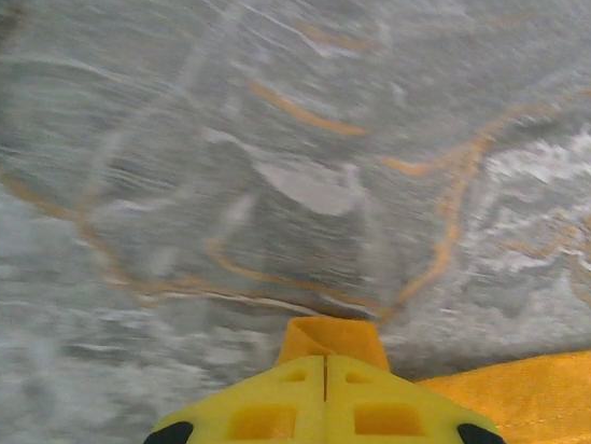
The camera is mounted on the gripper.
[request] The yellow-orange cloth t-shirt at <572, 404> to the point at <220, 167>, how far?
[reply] about 11.0 cm
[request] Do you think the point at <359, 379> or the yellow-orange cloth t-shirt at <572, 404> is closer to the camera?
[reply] the point at <359, 379>
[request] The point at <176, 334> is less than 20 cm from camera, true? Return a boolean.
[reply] true
